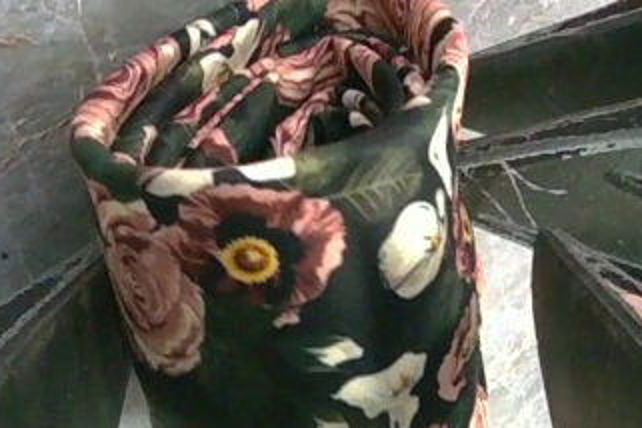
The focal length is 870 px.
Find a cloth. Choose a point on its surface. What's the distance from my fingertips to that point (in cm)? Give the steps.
Where the fingertips would meet: pixel (329, 254), depth: about 14.9 cm
Cloth: pixel (267, 135), depth: about 14.8 cm
Ahead = object depth - fingertip depth = 14.8 - 14.9 = -0.1 cm
Right of the fingertips: about -1.1 cm
Down from the fingertips: about -2.1 cm
Straight-line distance = sqrt(ahead^2 + right^2 + down^2) = sqrt((-0.1)^2 + (-1.1)^2 + (-2.1)^2) = 2.4 cm
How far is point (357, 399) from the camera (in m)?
0.11
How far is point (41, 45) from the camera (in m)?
0.14
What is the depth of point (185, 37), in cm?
14.4
